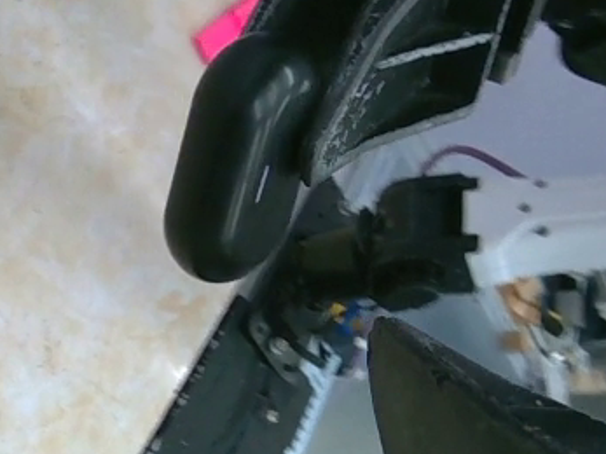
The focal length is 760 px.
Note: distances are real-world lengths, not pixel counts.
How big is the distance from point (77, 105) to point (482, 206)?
0.28 m

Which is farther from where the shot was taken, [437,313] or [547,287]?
[547,287]

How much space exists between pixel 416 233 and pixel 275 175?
0.37 m

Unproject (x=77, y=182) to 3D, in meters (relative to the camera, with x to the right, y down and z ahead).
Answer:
(-0.140, -0.028, 0.454)

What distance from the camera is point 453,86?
242 mm

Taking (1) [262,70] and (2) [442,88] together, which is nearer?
(1) [262,70]

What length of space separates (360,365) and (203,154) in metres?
0.53

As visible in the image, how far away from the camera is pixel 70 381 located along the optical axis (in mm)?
423

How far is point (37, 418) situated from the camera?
399 millimetres

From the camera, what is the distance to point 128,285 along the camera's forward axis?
0.48 metres

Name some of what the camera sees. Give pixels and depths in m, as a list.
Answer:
- case (243,161): 0.180 m

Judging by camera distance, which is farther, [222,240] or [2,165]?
[2,165]

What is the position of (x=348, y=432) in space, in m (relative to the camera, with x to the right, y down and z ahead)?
(0.035, 0.173, 0.655)

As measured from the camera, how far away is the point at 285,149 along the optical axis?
0.19 meters

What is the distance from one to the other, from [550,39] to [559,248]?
0.34 meters

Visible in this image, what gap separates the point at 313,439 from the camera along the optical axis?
61.0cm

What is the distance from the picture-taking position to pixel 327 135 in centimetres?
19.1

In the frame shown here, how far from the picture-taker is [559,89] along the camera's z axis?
0.82 m
